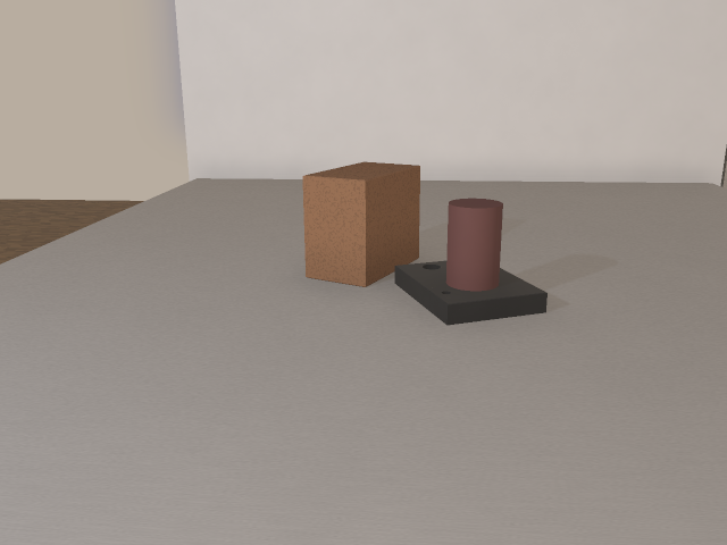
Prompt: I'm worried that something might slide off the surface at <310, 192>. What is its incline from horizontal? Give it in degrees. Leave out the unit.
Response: 90

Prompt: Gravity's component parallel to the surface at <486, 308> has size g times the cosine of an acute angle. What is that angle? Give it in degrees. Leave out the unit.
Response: 0

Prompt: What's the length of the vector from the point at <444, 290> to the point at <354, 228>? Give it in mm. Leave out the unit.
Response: 86

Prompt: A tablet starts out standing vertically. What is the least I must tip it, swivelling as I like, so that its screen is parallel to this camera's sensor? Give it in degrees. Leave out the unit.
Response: 16

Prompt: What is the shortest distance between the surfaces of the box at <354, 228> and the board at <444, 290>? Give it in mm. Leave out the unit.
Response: 13

